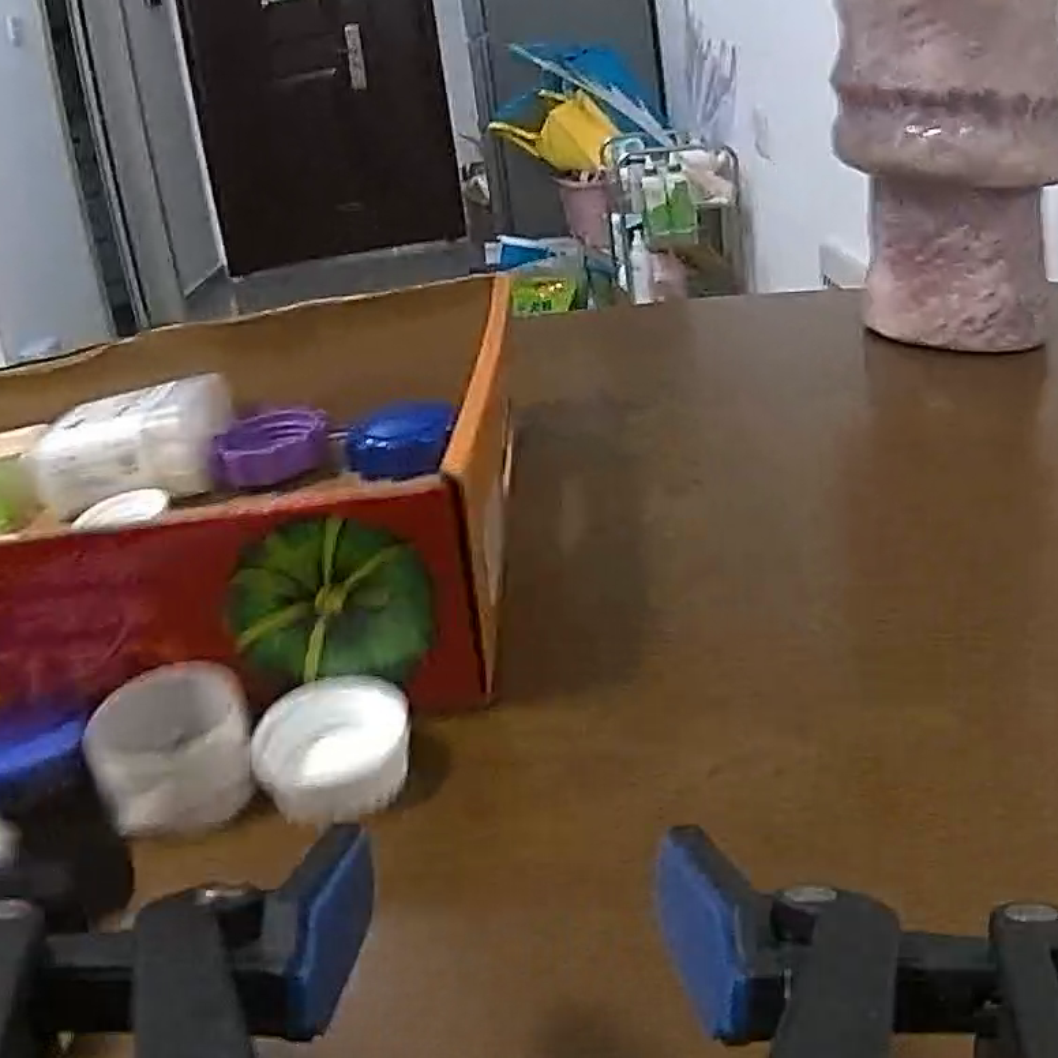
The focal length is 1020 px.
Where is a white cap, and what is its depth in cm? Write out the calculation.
Location: (331, 750)
Edges: (251, 763), (410, 740)
Size in the image = √((410 − 251)² + (763 − 740)²) = 161 px
Physical size ≈ 4.2 cm
Depth = focal length × physical size / size in the image = 1020 × 4.2 / 161 = 26.6 cm
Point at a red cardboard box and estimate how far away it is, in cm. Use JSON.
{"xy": [77, 634], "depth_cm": 27.4}
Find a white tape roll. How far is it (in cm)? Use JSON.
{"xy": [172, 750], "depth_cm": 25.6}
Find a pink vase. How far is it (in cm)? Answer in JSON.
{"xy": [956, 157], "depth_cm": 42.9}
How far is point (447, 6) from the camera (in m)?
4.035
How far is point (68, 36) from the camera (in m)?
3.124
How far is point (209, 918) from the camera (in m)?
0.100
